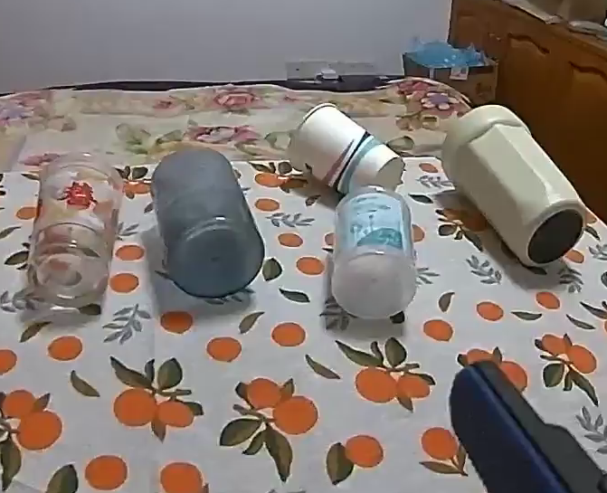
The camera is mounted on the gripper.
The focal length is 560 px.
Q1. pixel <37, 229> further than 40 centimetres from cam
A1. Nope.

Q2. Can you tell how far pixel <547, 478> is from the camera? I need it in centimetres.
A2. 7.7 centimetres.

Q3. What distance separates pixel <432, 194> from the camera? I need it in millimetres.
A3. 519 millimetres.

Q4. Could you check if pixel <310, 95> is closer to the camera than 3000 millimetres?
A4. Yep.

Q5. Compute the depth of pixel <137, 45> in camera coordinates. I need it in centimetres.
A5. 207.5 centimetres.

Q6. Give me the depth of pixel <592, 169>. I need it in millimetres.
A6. 1635 millimetres.

